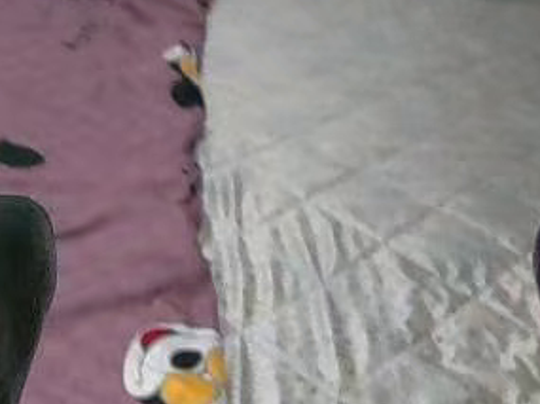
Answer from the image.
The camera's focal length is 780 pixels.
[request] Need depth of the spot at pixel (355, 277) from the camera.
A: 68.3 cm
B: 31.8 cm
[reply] A
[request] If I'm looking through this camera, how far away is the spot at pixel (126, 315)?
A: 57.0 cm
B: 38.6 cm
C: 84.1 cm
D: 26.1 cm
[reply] A
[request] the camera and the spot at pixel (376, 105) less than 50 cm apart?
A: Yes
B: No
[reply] B
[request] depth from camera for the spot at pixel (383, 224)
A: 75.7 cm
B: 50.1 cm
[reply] A
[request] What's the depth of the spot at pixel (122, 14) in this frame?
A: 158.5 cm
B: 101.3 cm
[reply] B
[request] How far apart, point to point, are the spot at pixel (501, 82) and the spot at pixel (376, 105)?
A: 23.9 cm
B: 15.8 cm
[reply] A
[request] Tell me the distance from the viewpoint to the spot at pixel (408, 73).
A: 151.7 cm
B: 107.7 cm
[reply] B
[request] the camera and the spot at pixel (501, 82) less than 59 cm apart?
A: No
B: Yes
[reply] A
